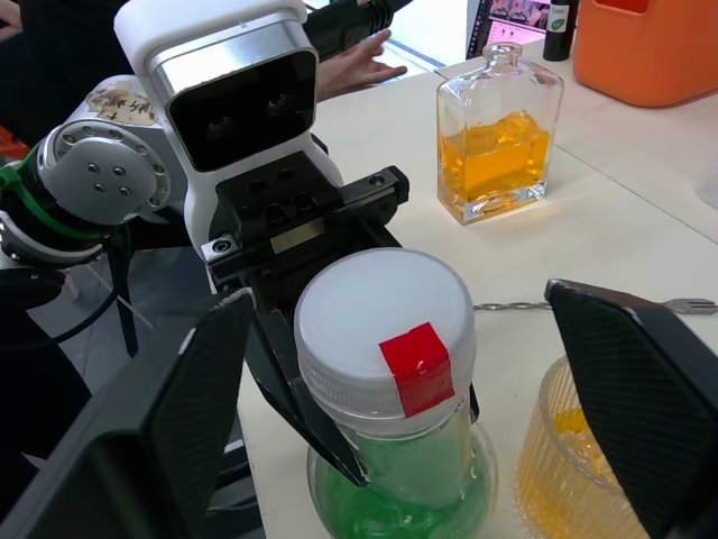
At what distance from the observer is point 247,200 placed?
0.14 m

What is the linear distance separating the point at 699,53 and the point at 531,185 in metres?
0.27

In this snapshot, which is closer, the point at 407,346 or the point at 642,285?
the point at 407,346

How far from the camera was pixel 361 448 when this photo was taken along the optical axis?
0.10m

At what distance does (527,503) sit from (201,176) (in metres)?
0.22

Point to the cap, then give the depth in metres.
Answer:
(385, 317), 0.085 metres

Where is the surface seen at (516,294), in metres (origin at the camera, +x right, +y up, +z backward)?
(0.120, -0.024, -0.340)

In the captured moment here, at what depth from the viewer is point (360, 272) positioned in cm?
9.5

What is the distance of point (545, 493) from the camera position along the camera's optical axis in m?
0.20

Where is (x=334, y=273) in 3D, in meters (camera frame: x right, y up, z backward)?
(-0.005, -0.002, -0.095)

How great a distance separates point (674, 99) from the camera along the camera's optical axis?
1.663ft

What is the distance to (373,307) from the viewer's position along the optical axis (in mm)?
88

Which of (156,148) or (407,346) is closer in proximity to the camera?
(407,346)

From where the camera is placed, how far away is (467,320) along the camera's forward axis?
83 mm

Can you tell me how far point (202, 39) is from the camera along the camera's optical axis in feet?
0.34

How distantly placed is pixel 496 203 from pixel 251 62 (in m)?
0.33

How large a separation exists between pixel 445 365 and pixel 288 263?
0.08 m

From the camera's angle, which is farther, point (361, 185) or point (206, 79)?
point (361, 185)
